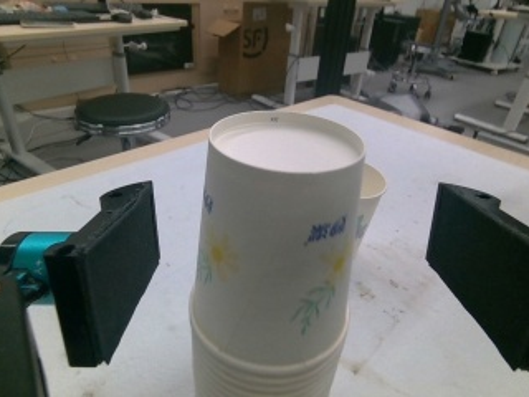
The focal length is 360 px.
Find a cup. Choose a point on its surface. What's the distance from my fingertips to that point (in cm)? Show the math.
Where the fingertips would meet: at (291, 221), depth ~ 11.4 cm
Cup: at (283, 167), depth ~ 10.7 cm
Forward = object depth - fingertip depth = 10.7 - 11.4 = -0.7 cm
Right of the fingertips ~ -0.3 cm
Down from the fingertips ~ -1.6 cm
Straight-line distance = sqrt(forward**2 + right**2 + down**2) = sqrt((-0.7)**2 + (-0.3)**2 + (-1.6)**2) = 1.8 cm
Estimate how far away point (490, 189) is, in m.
0.479
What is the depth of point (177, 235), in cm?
35.4
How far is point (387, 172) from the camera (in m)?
0.497
